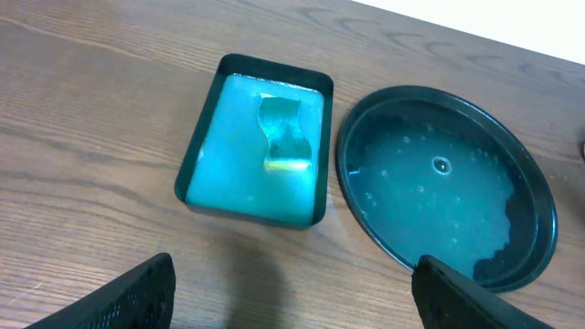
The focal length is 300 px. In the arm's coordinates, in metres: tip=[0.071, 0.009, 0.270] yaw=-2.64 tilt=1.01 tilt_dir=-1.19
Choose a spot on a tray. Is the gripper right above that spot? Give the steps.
Tray: pixel (345, 137)
Going straight down, the gripper lands at: (247, 321)
Gap right in the picture ≈ 0.135 m
Gap up in the picture ≈ 0.267 m
Picture right, in the arm's axes = (cos(yaw), sin(yaw)) = (cos(-2.64), sin(-2.64)) = (-0.877, -0.481)
Picture up, in the arm's axes = (-sin(yaw), cos(yaw)) = (0.481, -0.877)
Move = gap right · picture right + gap up · picture up = 0.135 · (-0.877, -0.481) + 0.267 · (0.481, -0.877) = (0.010, -0.299) m
Goal = tip + move = (0.071, 0.009) + (0.010, -0.299) = (0.081, -0.290) m
Length of the move = √(0.010² + (-0.299)²) = 0.299 m
Lined up (within 0.02 m)? 0.299 ≥ 0.02, so no
